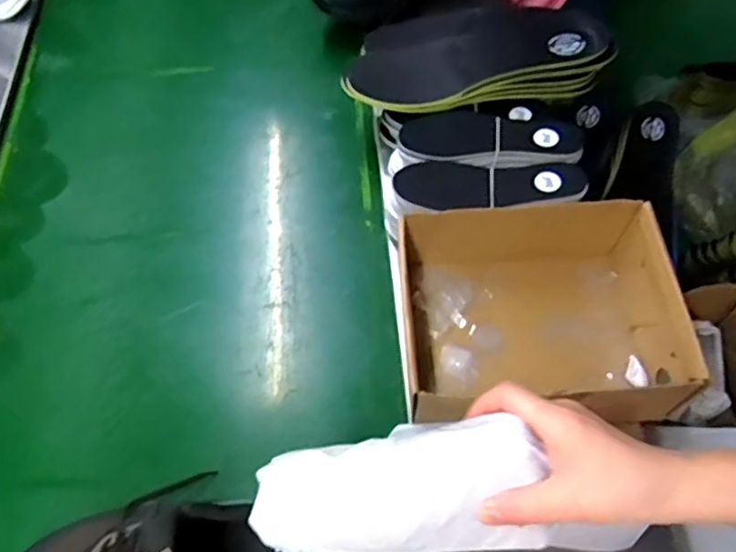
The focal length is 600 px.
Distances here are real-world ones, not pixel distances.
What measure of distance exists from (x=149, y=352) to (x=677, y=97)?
1517mm

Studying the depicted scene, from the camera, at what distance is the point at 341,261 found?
0.78 metres

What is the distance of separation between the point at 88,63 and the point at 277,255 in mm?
507

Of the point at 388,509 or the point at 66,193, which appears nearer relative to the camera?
the point at 388,509

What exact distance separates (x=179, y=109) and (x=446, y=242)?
1.547 feet

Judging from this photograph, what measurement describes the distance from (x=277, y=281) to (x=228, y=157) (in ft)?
0.69

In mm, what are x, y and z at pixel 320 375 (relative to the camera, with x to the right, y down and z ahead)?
(-56, 116, 686)

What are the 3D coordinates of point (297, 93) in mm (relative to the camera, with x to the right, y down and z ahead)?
(-105, -263, 893)

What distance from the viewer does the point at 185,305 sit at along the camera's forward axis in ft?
2.42

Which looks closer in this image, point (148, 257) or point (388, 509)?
point (388, 509)

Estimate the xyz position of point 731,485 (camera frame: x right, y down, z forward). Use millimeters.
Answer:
(203, 119, 343)

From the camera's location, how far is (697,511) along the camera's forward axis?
1.123 ft

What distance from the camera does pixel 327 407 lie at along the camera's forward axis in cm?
66.5

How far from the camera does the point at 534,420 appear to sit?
0.37 meters

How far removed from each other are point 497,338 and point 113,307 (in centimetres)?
46.5

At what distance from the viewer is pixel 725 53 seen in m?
2.05

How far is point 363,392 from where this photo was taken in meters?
0.68

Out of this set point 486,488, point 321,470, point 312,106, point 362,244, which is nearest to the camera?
point 486,488

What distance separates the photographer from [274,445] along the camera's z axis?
0.64 m

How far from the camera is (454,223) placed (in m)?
0.67

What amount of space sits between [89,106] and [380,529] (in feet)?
2.69

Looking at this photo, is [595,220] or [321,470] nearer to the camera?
[321,470]

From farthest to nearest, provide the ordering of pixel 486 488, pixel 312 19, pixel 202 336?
pixel 312 19 > pixel 202 336 > pixel 486 488
